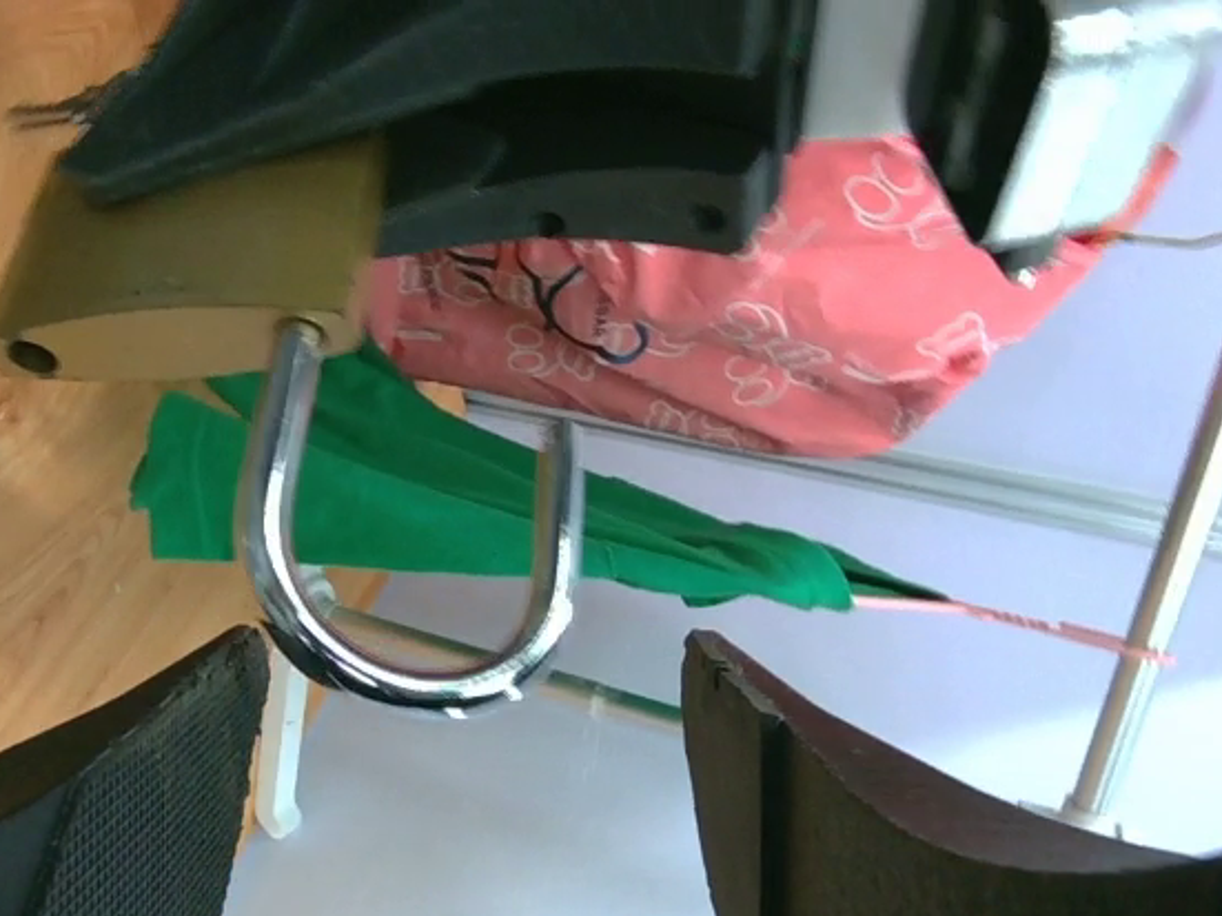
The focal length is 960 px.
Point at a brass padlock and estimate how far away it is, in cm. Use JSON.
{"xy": [151, 289], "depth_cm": 15.5}
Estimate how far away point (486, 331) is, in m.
0.665
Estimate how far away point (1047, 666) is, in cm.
78.5
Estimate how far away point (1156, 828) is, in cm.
69.5
